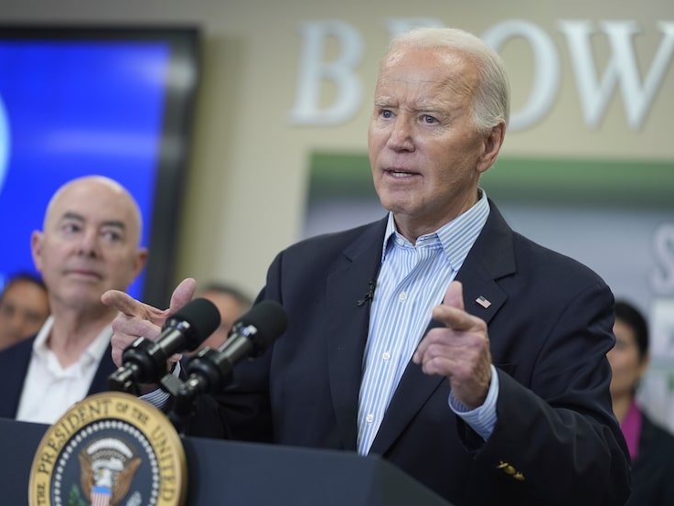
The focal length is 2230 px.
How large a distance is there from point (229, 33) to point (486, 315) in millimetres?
7044

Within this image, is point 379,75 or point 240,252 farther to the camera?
point 240,252

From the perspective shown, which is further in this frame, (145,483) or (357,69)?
(357,69)

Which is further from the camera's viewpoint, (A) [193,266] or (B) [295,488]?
(A) [193,266]

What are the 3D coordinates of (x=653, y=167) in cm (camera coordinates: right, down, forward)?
(143, -38, 1008)

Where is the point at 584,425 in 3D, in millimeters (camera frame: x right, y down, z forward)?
(451, 314, 4056)

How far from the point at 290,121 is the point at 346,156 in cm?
45

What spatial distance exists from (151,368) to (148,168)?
7578mm

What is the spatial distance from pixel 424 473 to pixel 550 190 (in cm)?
610

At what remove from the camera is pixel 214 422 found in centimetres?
463

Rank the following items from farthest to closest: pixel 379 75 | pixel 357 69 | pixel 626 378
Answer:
pixel 357 69, pixel 626 378, pixel 379 75

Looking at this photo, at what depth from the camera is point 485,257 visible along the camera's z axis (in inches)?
186

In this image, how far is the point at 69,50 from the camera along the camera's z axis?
37.7ft

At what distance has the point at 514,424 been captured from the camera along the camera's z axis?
378 cm

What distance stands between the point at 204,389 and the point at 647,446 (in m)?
5.59

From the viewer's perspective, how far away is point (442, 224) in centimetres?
489

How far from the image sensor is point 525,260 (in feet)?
15.6

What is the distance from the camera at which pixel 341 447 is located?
4.50m

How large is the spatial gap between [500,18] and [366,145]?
2.89ft

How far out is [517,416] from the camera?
378cm

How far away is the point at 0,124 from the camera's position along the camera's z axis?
454 inches

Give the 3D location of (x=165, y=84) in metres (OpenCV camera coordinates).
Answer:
(-0.85, -0.84, 11.14)

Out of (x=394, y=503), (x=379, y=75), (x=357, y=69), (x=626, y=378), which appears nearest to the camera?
(x=394, y=503)
